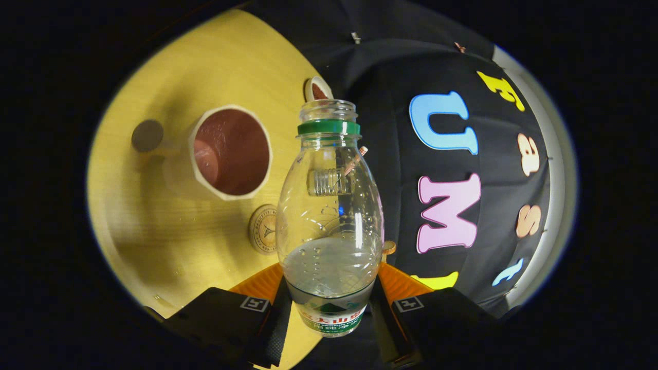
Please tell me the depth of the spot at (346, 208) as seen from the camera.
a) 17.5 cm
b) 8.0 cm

b

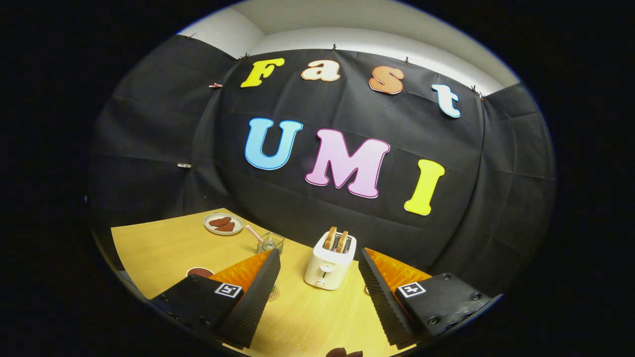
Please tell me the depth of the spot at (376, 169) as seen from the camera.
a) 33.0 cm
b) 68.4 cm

b

